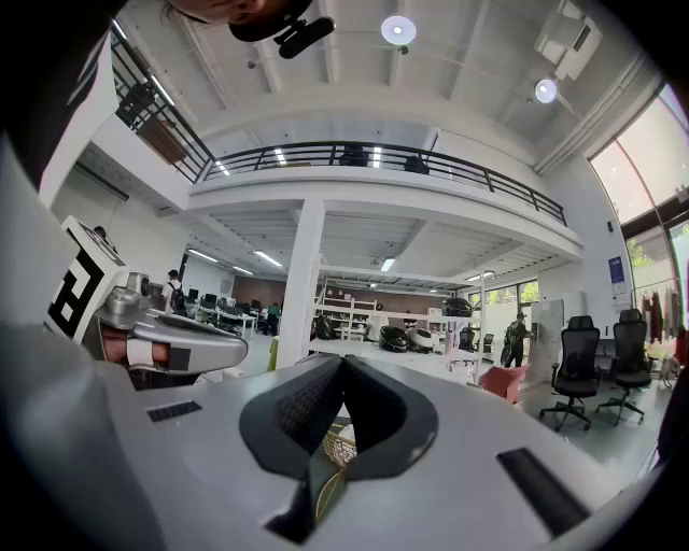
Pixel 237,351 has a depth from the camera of 10.6 centimetres.
